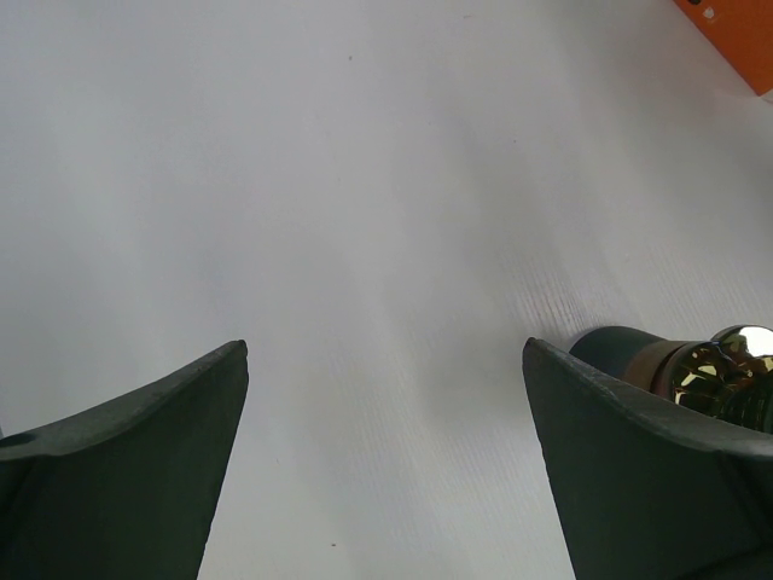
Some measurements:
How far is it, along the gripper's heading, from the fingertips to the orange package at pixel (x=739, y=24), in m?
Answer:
~0.318m
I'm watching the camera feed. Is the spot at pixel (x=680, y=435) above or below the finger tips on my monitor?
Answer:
below
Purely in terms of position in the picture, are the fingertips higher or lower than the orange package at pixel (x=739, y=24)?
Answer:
lower
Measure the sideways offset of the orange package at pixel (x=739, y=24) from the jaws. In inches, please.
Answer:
11.0in right
